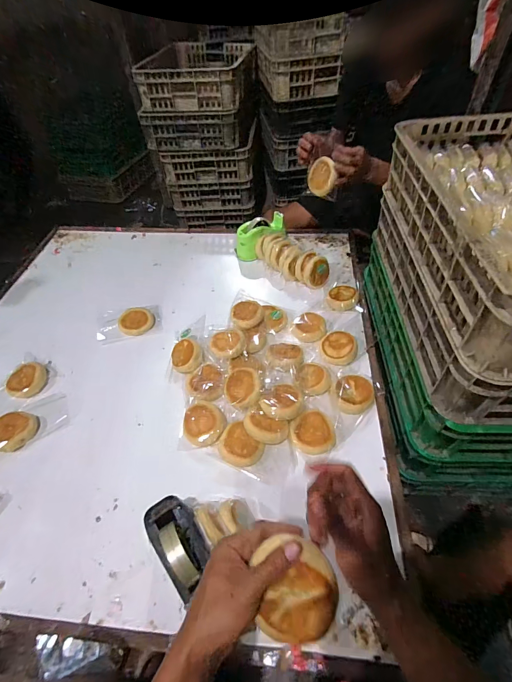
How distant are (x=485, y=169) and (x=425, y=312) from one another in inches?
13.22

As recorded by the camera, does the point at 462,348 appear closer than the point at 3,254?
Yes

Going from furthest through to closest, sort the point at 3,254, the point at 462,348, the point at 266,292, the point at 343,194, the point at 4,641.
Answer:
the point at 3,254
the point at 343,194
the point at 266,292
the point at 4,641
the point at 462,348

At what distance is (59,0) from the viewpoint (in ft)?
3.662

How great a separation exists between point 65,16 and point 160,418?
1.467 m

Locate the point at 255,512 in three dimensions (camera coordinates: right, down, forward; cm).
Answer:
(0.0, 34.6, 65.3)

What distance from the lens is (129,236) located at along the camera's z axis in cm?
128.5

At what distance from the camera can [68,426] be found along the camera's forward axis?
0.773m

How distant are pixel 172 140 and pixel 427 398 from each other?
146.7 centimetres

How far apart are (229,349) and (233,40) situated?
1.567 meters

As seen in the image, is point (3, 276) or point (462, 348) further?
point (3, 276)

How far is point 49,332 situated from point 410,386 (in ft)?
3.297

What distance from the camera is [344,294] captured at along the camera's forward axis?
951 millimetres

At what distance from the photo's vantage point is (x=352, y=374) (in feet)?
2.565

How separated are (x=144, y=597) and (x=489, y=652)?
50.8cm

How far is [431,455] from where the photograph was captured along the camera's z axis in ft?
2.080

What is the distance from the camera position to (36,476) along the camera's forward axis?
0.709 meters

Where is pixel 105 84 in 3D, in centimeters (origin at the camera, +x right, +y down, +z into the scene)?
(-60.9, -104.0, 130.8)

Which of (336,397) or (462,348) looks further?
(336,397)

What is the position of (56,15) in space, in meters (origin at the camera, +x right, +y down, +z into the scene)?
(-0.704, -1.149, 1.139)

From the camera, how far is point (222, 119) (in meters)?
1.352

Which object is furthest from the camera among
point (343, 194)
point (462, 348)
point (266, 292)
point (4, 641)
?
point (343, 194)

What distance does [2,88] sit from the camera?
116.1cm
